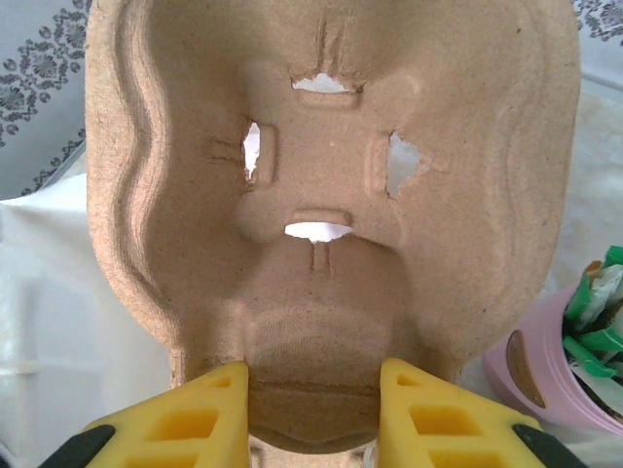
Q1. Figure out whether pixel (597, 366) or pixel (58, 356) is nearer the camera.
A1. Pixel (597, 366).

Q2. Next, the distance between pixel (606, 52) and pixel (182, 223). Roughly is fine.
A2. 23 in.

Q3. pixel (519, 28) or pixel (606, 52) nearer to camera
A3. Pixel (519, 28).

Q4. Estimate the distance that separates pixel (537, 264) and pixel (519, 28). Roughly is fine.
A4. 2 in.

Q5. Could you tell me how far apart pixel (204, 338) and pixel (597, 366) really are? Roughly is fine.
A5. 8 in.

